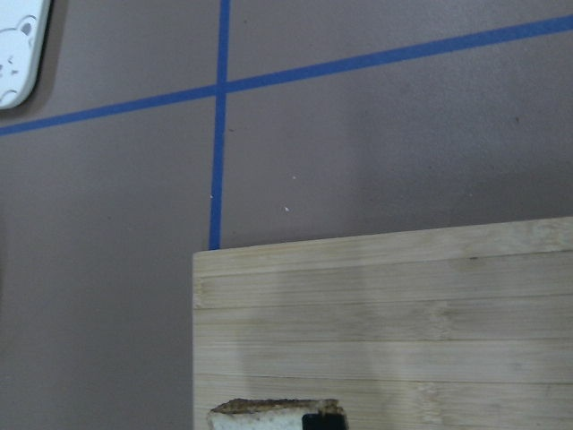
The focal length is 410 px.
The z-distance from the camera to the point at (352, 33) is 32 cm.
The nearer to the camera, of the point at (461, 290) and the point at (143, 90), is the point at (461, 290).
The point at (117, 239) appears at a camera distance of 37 cm.
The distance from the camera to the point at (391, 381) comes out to 25 cm.
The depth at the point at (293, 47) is 34 cm.
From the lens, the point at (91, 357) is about 35 cm away.
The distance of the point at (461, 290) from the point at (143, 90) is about 32 cm.
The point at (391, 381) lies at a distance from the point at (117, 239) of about 25 cm.
